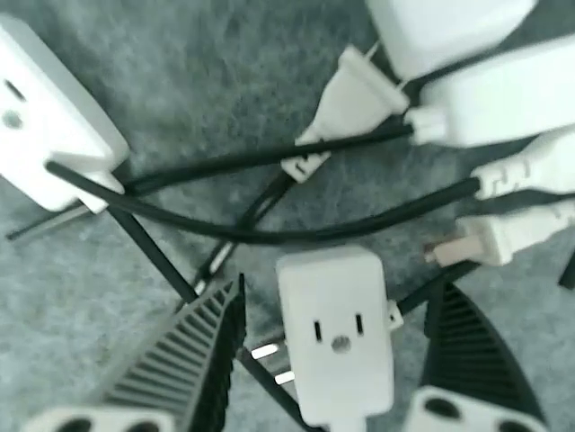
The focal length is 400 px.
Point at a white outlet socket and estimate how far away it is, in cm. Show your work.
Position in the image: (334, 328)
Endpoints: (288, 347), (389, 333)
Size in the image = √((389 - 288)² + (347 - 333)²) = 102 px
Real size ≈ 2.9 cm
Depth = focal length · real size / size in the image = 400 · 2.9 / 102 = 11.4 cm
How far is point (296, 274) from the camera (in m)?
0.11
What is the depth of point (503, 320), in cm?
15.4
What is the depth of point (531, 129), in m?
0.11
